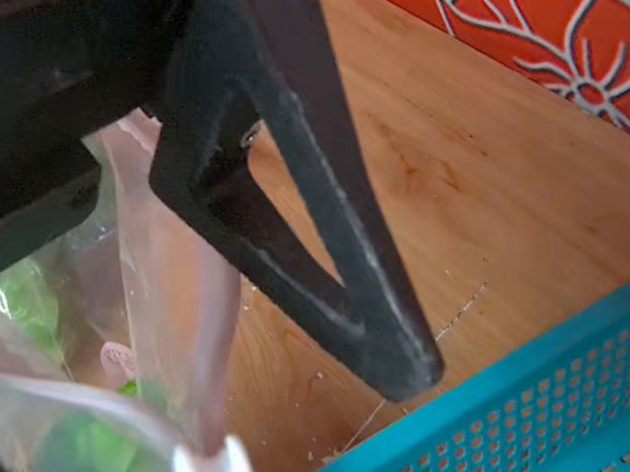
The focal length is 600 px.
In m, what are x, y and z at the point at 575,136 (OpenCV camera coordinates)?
(0.219, -0.082, 0.553)

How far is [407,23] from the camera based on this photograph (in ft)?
2.186

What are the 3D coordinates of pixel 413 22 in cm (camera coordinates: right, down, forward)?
(10.0, -21.8, 66.6)

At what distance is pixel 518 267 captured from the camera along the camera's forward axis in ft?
1.584

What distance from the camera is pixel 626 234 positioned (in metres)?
0.492

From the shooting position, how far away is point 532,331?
0.454 meters

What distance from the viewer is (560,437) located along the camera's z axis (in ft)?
1.241

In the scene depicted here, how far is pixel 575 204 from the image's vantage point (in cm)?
51.2

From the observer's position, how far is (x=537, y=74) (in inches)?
24.10

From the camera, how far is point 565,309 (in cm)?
46.1

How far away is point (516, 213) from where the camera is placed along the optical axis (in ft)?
1.681
